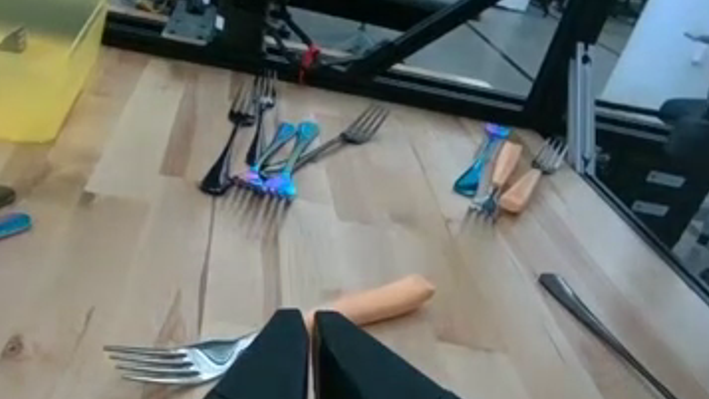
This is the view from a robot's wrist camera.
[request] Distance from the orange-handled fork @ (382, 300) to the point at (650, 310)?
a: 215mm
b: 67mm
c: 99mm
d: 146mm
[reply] a
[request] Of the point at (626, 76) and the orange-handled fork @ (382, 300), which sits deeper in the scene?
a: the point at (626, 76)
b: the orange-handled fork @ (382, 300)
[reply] a
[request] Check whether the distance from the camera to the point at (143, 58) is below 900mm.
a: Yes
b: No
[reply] a
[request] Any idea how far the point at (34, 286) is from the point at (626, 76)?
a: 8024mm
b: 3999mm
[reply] b
